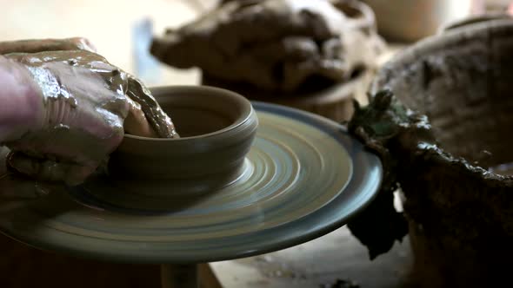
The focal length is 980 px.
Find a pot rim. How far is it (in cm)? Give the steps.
Pixel: (203, 90)
Edge pixels: (125, 134), (250, 104)
Size in pixels = √((250 - 125)² + (134 - 104)²) = 129 px
Real size ≈ 11.5 cm
Depth = focal length × real size / size in pixels = 980 × 11.5 / 129 = 87.4 cm
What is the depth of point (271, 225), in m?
0.77
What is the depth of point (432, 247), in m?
0.91
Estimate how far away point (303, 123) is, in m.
0.96
